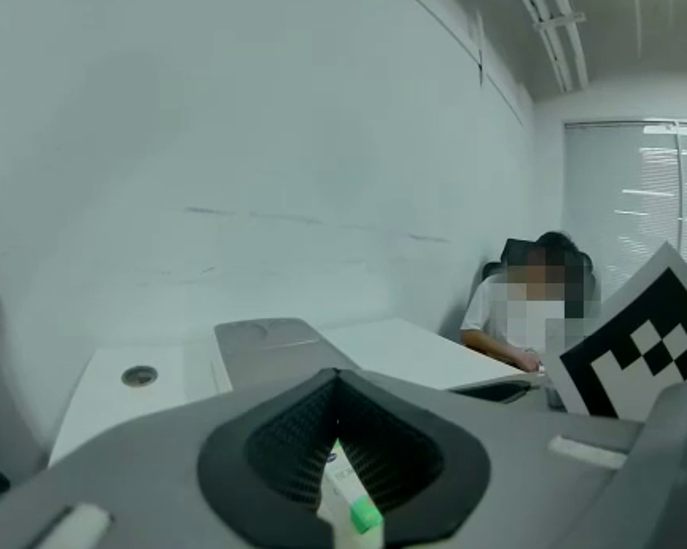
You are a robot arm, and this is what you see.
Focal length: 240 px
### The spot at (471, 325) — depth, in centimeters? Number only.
103.8

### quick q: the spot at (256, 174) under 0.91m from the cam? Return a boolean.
True

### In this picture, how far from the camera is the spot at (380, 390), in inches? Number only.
3.5

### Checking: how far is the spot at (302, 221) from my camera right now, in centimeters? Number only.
61.8

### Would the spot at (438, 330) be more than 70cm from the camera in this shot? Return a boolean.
True

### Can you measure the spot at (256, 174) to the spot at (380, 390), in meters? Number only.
0.562

